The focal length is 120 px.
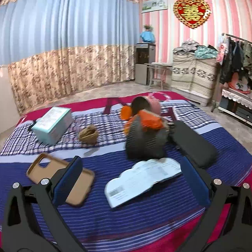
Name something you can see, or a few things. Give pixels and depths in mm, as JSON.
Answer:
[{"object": "white folded paper booklet", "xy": [142, 179], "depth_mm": 175}, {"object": "dark round container", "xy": [145, 140], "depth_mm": 213}, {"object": "black flat case", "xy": [192, 143], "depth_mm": 243}, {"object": "crumpled brown wrapper", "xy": [88, 133], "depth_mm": 250}, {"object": "striped bed cover", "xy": [110, 211], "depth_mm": 145}, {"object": "pink pot", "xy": [150, 103], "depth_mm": 294}]

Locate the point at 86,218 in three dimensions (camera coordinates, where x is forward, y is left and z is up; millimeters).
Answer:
(131, 60, -137)

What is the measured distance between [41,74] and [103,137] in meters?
2.15

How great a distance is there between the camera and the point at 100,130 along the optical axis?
1.027ft

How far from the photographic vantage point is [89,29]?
5.665 ft

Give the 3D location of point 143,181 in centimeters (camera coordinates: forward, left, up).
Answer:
(17.2, -2.7, -8.6)

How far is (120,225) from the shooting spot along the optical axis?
4.89 inches

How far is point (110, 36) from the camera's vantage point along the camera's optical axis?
6.742 feet

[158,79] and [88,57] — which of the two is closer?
[88,57]

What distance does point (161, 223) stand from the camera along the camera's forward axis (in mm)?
122

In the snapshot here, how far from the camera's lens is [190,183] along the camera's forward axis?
79 mm

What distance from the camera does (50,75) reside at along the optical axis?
171.4cm

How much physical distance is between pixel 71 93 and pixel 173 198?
2459 millimetres

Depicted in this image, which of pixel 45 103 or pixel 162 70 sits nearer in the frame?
pixel 45 103

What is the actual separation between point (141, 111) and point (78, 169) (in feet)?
0.62

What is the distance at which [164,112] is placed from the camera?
387 millimetres

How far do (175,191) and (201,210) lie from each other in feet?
0.20

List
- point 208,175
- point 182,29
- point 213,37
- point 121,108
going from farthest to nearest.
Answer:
point 182,29, point 213,37, point 121,108, point 208,175
